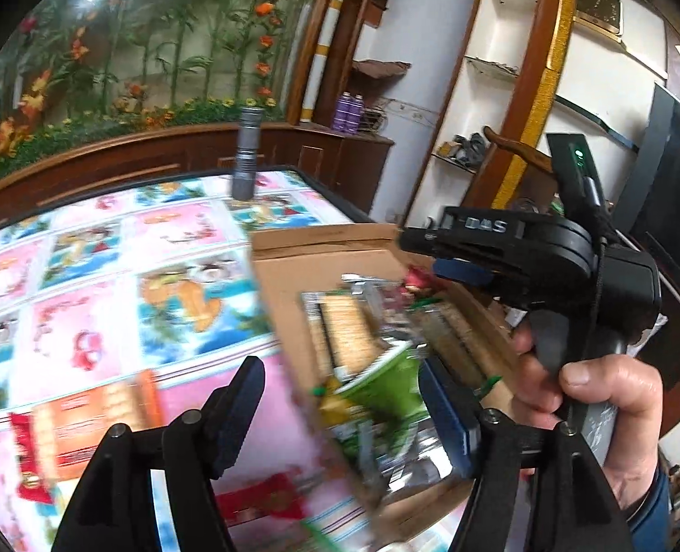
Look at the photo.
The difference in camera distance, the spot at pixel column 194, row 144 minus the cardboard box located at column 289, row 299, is 70.2 centimeters.
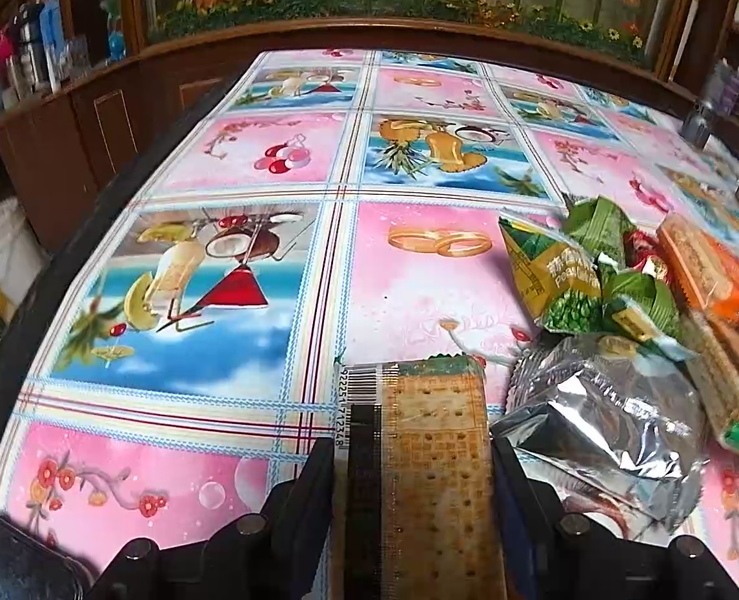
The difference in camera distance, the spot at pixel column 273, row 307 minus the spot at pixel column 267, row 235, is -3.4 centimeters.
